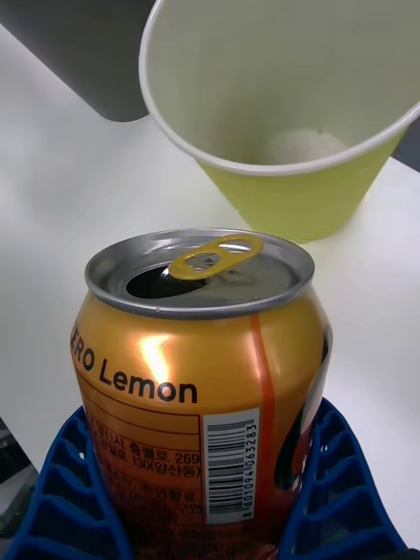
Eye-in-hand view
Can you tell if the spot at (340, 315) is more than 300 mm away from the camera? Yep.
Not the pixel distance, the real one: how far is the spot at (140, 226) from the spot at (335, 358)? About 315 mm, straight-line.
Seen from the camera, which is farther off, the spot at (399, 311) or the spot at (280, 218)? That would be the spot at (399, 311).
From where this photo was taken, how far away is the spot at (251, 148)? Roughly 432 mm.
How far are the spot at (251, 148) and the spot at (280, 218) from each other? roughly 176 mm
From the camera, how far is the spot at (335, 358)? The spot at (335, 358) sits about 389 mm away.
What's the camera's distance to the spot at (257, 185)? The spot at (257, 185) sits about 224 mm away.
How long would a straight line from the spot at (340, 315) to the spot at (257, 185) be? About 233 mm.
